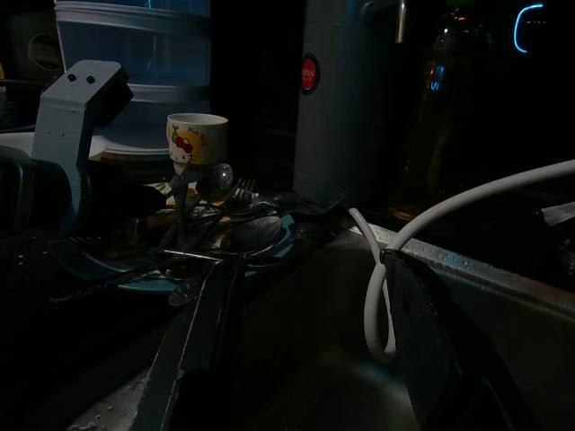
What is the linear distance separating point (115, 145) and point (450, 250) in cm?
51.6

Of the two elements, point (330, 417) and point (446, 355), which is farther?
point (330, 417)

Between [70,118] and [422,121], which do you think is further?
[422,121]

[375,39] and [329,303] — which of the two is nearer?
[375,39]

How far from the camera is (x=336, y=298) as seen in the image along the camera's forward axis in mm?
456

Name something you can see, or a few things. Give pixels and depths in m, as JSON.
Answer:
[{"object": "white hose", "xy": [374, 301], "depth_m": 0.308}]

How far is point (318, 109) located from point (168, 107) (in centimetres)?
26.2

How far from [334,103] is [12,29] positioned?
0.829m

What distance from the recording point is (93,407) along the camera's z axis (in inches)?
8.71

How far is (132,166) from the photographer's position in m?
0.552

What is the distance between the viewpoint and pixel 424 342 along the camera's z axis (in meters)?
0.081

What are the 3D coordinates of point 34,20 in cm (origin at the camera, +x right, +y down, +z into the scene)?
(-56.8, -42.8, 80.4)

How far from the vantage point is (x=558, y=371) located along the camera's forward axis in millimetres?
386

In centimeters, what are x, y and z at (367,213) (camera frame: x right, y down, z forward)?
(10.4, 0.2, 48.8)

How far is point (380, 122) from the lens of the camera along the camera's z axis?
446 millimetres

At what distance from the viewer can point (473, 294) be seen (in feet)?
1.353

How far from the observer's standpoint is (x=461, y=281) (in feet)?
1.365

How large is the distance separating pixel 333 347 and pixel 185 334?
44.9cm
